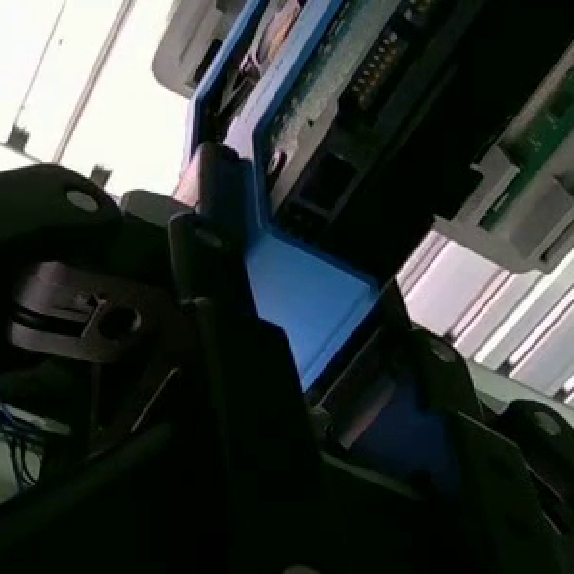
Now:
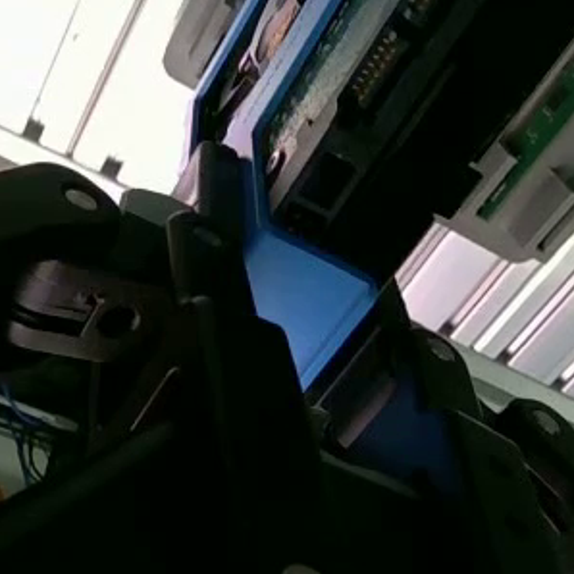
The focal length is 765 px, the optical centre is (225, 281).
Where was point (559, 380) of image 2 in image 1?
[561, 391]
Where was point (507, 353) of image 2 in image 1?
[508, 364]
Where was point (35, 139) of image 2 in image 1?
[20, 148]
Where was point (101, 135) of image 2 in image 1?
[87, 144]
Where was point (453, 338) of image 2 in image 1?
[454, 346]
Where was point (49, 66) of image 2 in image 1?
[33, 72]
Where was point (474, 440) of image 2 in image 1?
on the gripper
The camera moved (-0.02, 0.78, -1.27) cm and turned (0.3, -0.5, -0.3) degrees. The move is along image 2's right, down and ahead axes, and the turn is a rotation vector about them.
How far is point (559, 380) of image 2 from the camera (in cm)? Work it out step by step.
Same point in image 1: (561, 391)
Lens distortion: small
Corrected for the turn = (561, 391) rotated by (-0.3, 0.5, 0.3) degrees = (569, 397)
Parallax in y = 397 - 380 = 17 px
Pixels from centre = 397 - 281 = 116 px
Depth = (focal length * move down - pixels from centre * move ahead) / parallax = (765 * 0.78 - 116 * (-1.27)) / 17 = (596.7 - (-147.32)) / 17 = 744.02 / 17 = 43.8 cm
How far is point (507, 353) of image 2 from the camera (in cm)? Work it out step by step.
Same point in image 1: (508, 364)
Lens distortion: small
Corrected for the turn = (508, 364) rotated by (-0.3, 0.5, 0.3) degrees = (515, 370)
Parallax in y = 370 - 353 = 17 px
Pixels from centre = 370 - 281 = 89 px
Depth = (focal length * move down - pixels from centre * move ahead) / parallax = (765 * 0.78 - 89 * (-1.27)) / 17 = (596.7 - (-113.03)) / 17 = 709.73 / 17 = 41.7 cm
